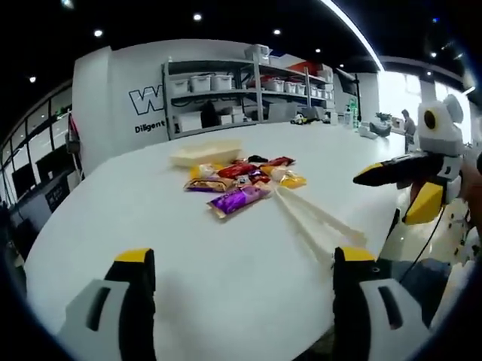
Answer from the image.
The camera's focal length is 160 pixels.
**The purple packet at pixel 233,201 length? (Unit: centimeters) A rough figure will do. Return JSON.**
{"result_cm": 7}

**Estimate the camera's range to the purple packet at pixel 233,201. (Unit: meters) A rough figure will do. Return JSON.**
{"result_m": 0.20}

